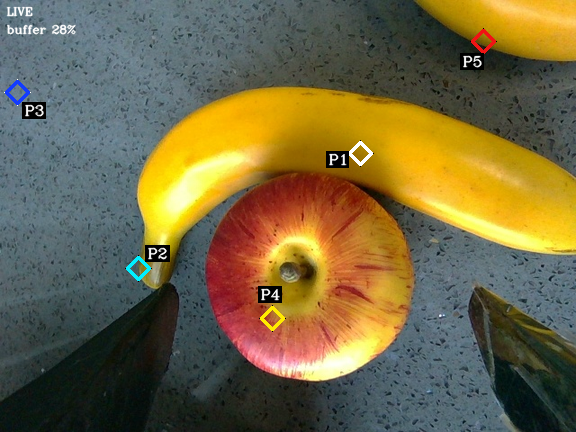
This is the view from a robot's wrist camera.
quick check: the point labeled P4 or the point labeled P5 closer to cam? The point labeled P4.
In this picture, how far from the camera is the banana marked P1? Around 12.6 centimeters.
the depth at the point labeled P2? Around 19.0 centimeters.
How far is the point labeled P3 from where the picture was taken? Around 21.5 centimeters.
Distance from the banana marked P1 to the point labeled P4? Around 6.4 centimeters.
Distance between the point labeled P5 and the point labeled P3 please Around 25.1 centimeters.
